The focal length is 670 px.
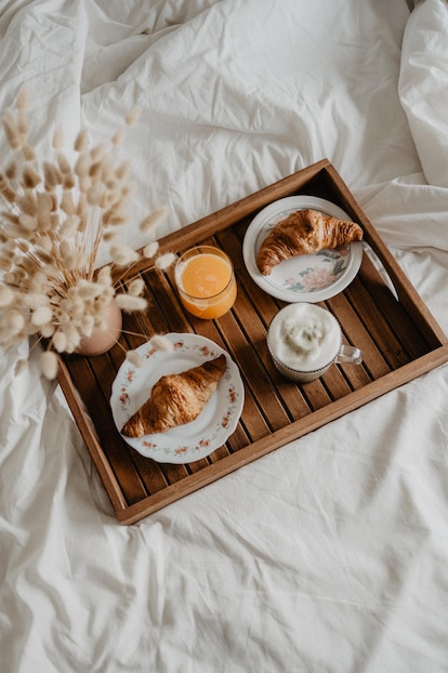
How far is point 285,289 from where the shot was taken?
1.34m

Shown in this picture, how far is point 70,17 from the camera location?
1563mm

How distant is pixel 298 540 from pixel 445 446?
325 mm

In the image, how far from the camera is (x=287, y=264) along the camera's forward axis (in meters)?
1.36

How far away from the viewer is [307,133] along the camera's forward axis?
4.80 ft

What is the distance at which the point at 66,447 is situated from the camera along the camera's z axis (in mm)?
1286

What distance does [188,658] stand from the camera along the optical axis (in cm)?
115

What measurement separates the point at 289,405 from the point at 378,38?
91cm

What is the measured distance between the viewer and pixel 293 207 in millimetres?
1398

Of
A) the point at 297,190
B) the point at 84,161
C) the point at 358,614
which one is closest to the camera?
the point at 84,161

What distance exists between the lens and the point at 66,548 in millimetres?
1225

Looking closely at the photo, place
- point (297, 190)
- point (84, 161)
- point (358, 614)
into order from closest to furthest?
point (84, 161)
point (358, 614)
point (297, 190)

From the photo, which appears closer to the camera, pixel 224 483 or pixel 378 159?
pixel 224 483

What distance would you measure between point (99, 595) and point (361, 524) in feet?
1.60

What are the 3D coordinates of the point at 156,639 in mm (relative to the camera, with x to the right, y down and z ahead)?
(-118, 530, 1165)

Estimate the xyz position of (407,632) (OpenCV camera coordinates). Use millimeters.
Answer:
(311, 502, 1133)

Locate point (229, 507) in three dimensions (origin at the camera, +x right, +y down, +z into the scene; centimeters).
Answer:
(1, 32, 123)

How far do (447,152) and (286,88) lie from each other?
1.28ft

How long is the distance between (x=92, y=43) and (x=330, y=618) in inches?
54.5

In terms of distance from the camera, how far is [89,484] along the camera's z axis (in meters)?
1.28

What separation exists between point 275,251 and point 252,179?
0.24 metres

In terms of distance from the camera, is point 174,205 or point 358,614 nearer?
point 358,614
